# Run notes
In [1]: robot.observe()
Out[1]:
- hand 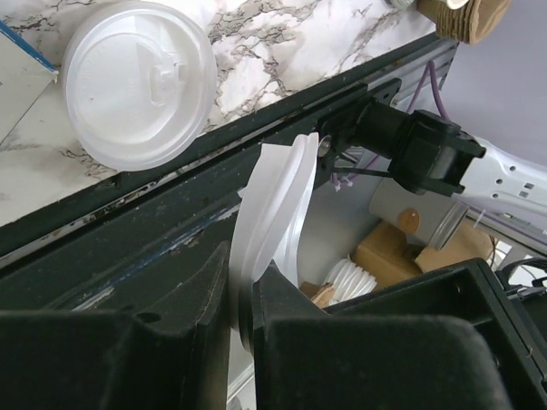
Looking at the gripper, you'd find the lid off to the left in this shot.
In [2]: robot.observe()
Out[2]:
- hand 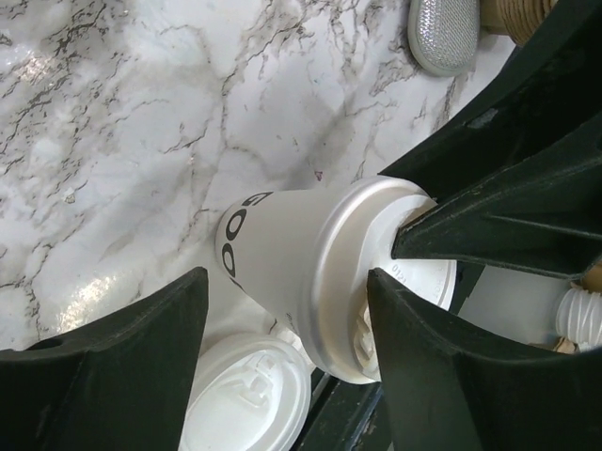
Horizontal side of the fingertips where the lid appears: left
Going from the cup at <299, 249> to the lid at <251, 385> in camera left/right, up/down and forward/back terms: 0.03 m to the left, 0.09 m down and 0.09 m forward.
